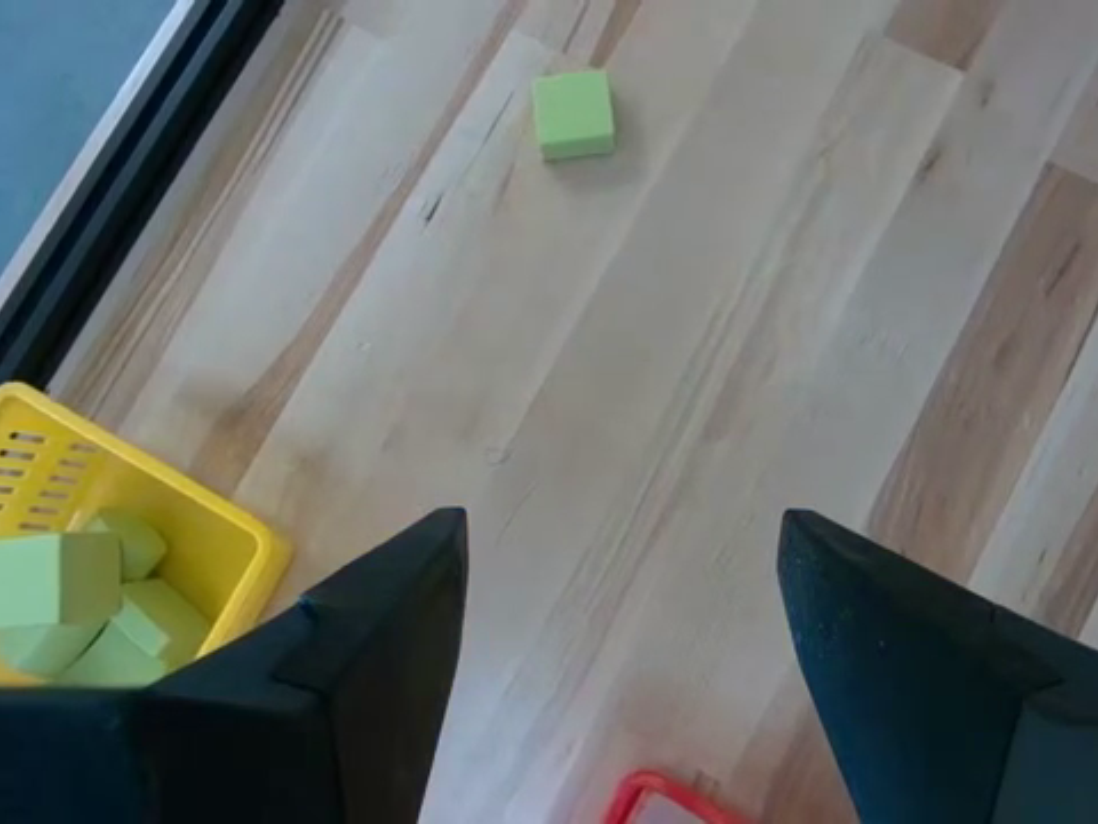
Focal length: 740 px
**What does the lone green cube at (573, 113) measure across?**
1.3 inches.

